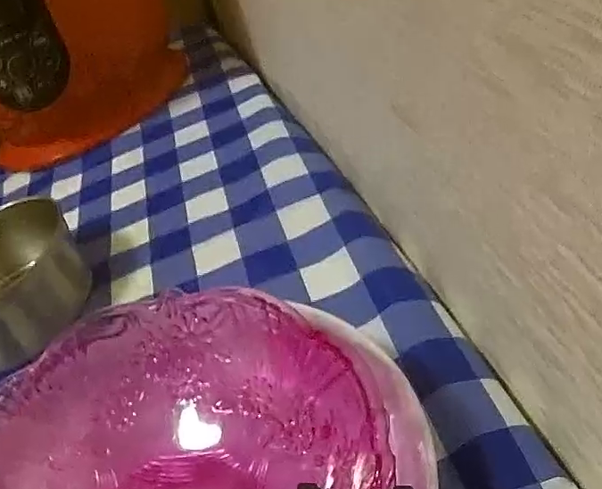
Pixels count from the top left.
<question>From the white bowl at (x=417, y=430), how far is the pink bowl at (x=177, y=421)? No need to be exact. Use a full sentence.</question>
<answer>The direct distance between the white bowl at (x=417, y=430) and the pink bowl at (x=177, y=421) works out to 111 mm.</answer>
<question>distance camera the spot at pixel (x=515, y=390)
No need to be exact. Use a full sentence.</question>
<answer>Along the camera's viewing axis, the spot at pixel (x=515, y=390) is 261 mm out.</answer>
<question>dist the spot at pixel (x=193, y=298) to the spot at pixel (x=77, y=264)? No need to be exact. Reply in plain English.</question>
<answer>Straight-line distance, the spot at pixel (x=193, y=298) to the spot at pixel (x=77, y=264): 140 mm.</answer>
<question>Does the pink bowl at (x=177, y=421) sit beyond the 620 mm mark from the camera?</question>
<answer>no</answer>
<question>what depth is the white bowl at (x=417, y=430) at
No need to be exact. Use a full sentence.</question>
<answer>From the viewpoint of this photo, the white bowl at (x=417, y=430) is 208 mm away.</answer>
<question>Which sits further from the lens, the spot at pixel (x=77, y=264) or the spot at pixel (x=227, y=332)? Use a full sentence.</question>
<answer>Of the spot at pixel (x=227, y=332) and the spot at pixel (x=77, y=264), the more distant from the viewpoint is the spot at pixel (x=77, y=264).</answer>
<question>The spot at pixel (x=379, y=277) is further than the spot at pixel (x=408, y=125) by how much? No need to be exact. Use a full sentence.</question>
<answer>Taking the spot at pixel (x=408, y=125) as the reference, the spot at pixel (x=379, y=277) is farther away by 60 mm.</answer>
<question>Distance of the spot at pixel (x=396, y=68) from the lens? No need to be exact. Use a full sentence.</question>
<answer>The distance between the camera and the spot at pixel (x=396, y=68) comes out to 257 mm.</answer>
